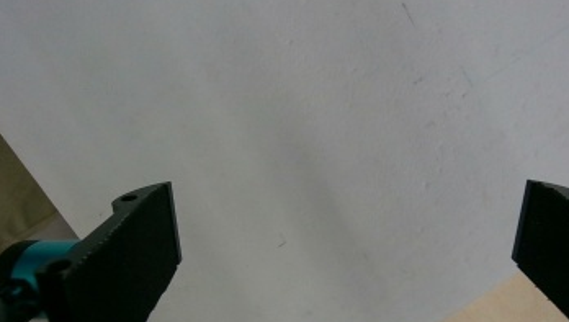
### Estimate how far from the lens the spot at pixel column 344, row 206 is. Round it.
22 cm

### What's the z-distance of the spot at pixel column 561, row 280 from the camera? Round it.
8 cm

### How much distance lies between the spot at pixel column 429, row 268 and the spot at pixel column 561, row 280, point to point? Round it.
15 cm

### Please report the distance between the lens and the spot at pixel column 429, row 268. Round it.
22 cm

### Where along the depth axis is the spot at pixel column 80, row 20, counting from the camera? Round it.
21 cm

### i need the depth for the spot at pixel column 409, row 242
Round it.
22 cm

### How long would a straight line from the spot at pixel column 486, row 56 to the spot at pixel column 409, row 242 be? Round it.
12 cm

